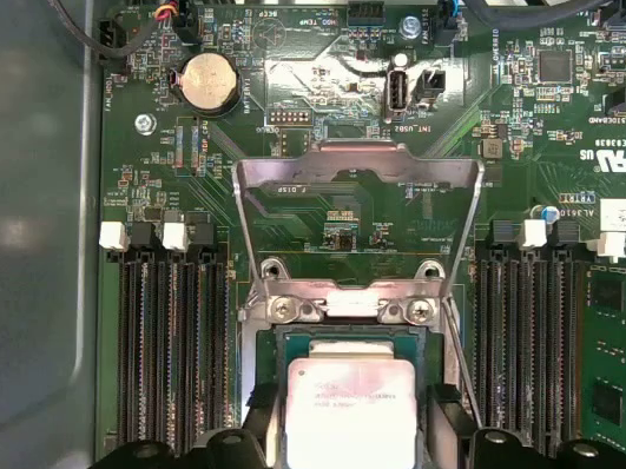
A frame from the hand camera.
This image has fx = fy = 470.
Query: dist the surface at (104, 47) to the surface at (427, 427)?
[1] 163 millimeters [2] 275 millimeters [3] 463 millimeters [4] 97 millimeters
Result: 1
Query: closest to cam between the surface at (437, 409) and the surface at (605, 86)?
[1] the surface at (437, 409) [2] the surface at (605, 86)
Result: 1
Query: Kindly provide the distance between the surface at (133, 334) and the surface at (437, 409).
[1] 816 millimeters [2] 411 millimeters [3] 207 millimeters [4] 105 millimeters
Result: 4
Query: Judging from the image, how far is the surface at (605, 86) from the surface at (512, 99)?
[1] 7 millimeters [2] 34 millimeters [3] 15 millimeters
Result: 2
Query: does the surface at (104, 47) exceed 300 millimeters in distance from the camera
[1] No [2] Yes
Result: 1
